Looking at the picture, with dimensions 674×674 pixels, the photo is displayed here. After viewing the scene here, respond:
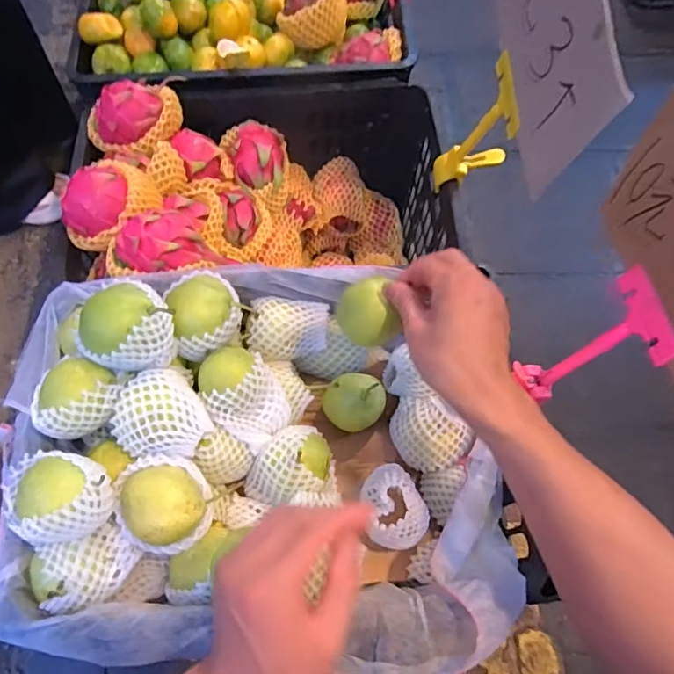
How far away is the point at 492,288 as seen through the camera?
0.38 metres

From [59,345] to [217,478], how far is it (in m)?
0.21

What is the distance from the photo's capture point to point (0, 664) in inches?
27.13

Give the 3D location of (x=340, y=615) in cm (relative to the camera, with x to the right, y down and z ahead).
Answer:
(0.1, 15.6, 26.1)

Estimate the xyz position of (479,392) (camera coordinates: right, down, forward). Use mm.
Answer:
(98, 42, 357)

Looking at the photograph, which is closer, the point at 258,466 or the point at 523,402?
the point at 523,402

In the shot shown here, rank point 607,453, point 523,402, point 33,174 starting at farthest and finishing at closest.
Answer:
point 33,174, point 607,453, point 523,402

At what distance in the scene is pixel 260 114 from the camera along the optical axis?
29.60 inches

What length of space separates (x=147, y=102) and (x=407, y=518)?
1.930 ft

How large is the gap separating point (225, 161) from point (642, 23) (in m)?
1.12

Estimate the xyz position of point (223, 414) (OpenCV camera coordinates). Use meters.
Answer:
(-0.113, 0.078, 0.469)

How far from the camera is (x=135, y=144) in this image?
2.157 feet

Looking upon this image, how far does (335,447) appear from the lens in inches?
21.55

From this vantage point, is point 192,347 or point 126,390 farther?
point 192,347

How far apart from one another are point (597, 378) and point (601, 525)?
54.5 centimetres

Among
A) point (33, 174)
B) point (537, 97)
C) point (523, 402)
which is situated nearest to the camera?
point (523, 402)

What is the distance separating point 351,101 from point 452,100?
53.2cm

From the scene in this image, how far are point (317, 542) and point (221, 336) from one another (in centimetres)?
26.8

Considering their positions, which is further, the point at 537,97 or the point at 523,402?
the point at 537,97

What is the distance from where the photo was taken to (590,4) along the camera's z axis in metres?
0.40

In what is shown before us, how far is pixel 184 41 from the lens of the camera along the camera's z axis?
743 mm

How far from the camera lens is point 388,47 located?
76.4 centimetres

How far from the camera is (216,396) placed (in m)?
0.46
